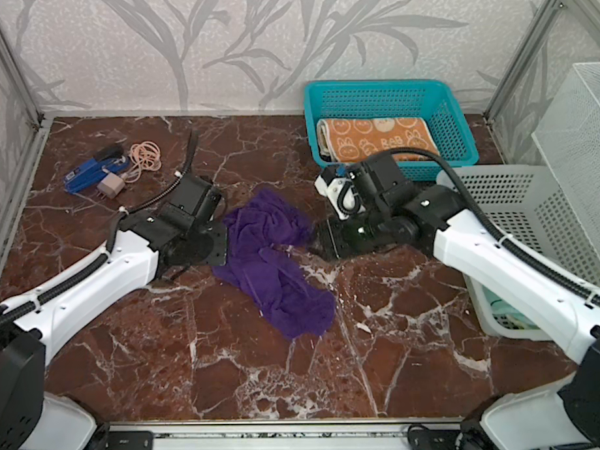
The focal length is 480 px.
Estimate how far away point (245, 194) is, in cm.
109.4
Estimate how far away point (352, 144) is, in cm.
112.8
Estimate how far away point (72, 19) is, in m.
1.074
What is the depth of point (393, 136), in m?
1.176
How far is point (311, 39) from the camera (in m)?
1.128
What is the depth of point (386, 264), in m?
0.979
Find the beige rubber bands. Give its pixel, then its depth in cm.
(145, 155), 114.8 cm
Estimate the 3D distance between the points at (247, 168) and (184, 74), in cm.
28.8
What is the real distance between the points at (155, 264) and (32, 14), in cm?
74.0
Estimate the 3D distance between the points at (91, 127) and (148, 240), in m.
0.724
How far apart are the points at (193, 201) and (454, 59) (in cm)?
83.0
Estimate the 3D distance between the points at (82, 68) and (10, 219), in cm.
39.2
